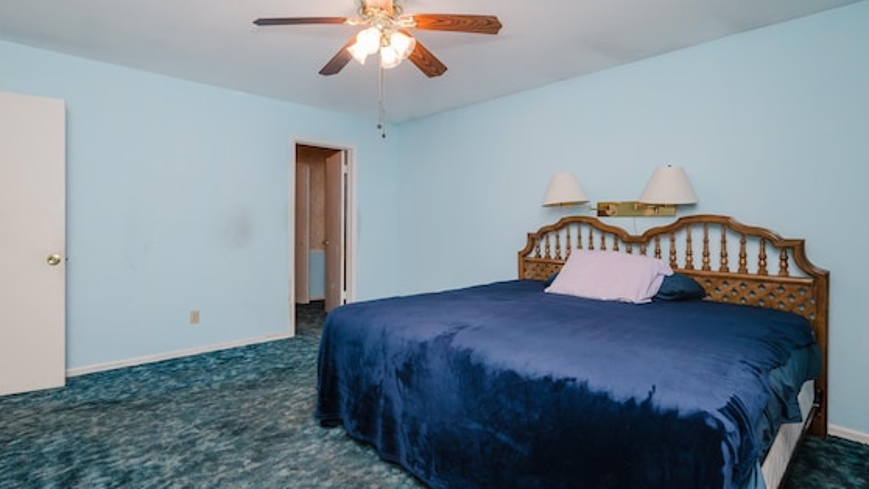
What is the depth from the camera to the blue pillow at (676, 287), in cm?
276.6
